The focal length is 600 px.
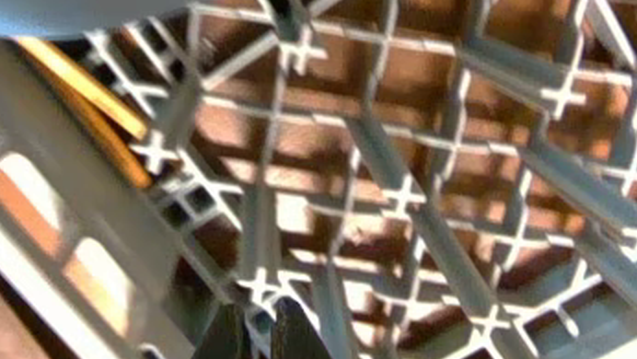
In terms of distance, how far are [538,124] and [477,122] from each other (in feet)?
0.080

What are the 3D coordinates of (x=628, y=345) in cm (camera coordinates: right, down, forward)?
(13.5, 7.2, 28.5)

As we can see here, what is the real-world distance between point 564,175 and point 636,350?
0.327 feet

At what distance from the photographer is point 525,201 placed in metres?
0.278

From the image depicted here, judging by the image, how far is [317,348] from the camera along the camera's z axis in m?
0.078

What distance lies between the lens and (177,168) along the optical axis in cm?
25.6

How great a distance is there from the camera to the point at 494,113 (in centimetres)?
26.3

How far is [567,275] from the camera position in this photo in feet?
0.958

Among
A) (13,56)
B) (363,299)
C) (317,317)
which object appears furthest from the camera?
(363,299)

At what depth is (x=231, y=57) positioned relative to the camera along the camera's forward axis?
0.243 m

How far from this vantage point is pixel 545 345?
30.4 cm

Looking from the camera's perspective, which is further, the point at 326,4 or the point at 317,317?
the point at 317,317

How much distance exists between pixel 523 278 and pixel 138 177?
18.5 centimetres

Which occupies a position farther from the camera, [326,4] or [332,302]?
[332,302]

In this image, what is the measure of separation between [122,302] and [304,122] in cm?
10.5

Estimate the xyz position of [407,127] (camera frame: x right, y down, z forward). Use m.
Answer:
(0.038, -0.023, 0.264)

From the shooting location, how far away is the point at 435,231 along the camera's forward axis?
0.833 ft

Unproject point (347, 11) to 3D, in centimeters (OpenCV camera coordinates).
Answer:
(1.1, -6.9, 24.4)

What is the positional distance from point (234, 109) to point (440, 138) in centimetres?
8.9

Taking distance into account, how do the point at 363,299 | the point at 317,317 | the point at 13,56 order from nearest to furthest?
1. the point at 13,56
2. the point at 317,317
3. the point at 363,299

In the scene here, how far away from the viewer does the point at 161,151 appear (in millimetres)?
174

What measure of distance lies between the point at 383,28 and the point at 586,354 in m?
0.174

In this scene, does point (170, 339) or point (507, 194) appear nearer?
point (170, 339)
